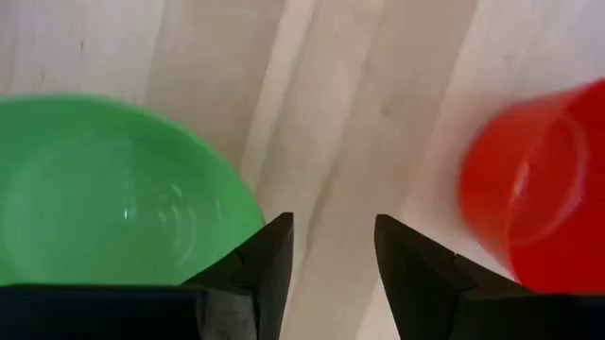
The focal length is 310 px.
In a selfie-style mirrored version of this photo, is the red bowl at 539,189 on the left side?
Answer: yes
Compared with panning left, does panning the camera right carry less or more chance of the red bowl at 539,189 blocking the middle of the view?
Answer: more
